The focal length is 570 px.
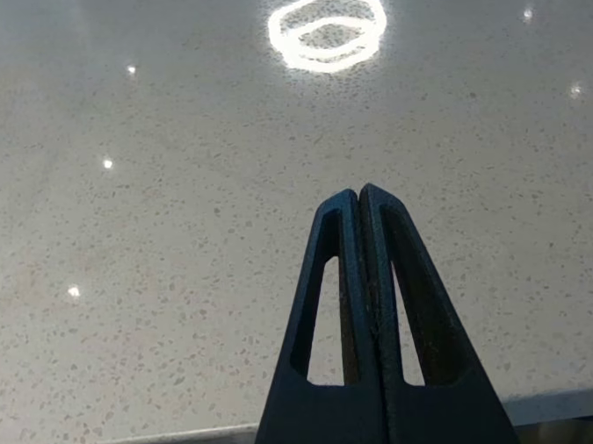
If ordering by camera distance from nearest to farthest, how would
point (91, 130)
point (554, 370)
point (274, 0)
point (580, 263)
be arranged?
1. point (554, 370)
2. point (580, 263)
3. point (91, 130)
4. point (274, 0)

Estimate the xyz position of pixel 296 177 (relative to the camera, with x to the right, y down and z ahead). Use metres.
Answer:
(0.000, -0.029, 0.385)

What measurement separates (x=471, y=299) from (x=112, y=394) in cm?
19.6

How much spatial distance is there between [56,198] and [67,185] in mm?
13

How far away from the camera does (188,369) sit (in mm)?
300

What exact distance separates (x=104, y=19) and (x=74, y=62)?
0.074 meters

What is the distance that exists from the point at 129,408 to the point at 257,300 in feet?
0.286

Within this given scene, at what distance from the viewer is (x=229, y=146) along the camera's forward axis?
417mm

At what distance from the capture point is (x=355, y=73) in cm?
45.4

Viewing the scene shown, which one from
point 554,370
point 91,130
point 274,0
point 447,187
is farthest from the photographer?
point 274,0

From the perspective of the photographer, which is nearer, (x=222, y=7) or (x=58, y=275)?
(x=58, y=275)

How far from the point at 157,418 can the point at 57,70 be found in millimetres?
366

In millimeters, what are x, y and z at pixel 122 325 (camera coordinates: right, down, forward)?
(-99, 60, 326)

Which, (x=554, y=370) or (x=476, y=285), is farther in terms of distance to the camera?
(x=476, y=285)

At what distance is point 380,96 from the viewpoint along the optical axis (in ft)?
1.411

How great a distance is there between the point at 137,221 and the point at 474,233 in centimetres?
21.6

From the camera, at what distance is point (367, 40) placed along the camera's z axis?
18.98 inches

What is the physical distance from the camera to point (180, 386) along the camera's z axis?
0.295 meters

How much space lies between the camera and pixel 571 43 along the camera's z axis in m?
0.440

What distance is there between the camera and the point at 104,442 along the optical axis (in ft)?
0.921

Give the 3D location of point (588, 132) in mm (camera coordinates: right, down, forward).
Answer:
(195, -60, 372)

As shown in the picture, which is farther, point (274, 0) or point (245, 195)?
point (274, 0)

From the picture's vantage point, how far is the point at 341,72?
1.505 feet
